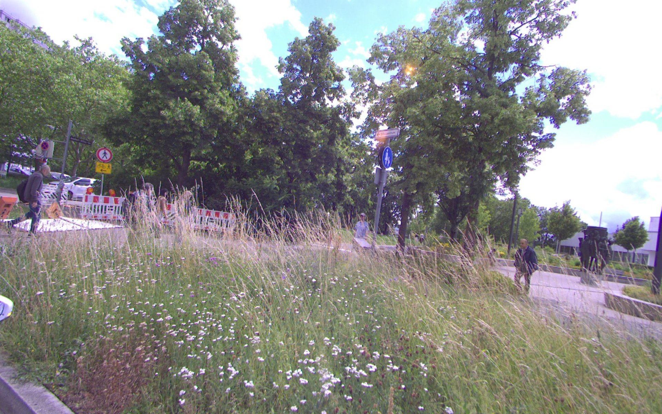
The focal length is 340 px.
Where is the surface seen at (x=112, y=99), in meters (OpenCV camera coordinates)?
(-11.89, -6.08, 18.38)

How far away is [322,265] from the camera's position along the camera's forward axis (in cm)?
560

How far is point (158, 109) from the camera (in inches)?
617

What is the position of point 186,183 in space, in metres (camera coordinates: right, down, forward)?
(-7.97, -1.74, 18.59)

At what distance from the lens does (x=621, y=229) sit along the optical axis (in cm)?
3264

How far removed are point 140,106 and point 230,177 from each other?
5.53 m

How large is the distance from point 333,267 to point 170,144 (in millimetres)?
13641

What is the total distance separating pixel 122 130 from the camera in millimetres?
15629

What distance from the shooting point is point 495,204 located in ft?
242

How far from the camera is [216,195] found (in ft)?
62.2

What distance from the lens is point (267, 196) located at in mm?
17543

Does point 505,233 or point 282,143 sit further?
point 505,233

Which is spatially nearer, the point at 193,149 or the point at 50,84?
the point at 193,149

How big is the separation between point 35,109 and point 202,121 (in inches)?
852

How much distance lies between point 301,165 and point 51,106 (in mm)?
27196

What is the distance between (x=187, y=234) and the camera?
4.66 meters

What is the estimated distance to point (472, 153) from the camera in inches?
448

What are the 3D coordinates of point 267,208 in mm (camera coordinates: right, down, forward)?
(-3149, -370, 16497)

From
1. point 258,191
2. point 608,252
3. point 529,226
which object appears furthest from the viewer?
point 529,226

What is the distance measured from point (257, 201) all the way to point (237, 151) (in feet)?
8.69

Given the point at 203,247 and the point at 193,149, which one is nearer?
the point at 203,247

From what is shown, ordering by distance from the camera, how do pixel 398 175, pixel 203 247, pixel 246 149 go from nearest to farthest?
1. pixel 203 247
2. pixel 398 175
3. pixel 246 149

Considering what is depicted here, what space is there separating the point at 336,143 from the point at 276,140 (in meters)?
3.56
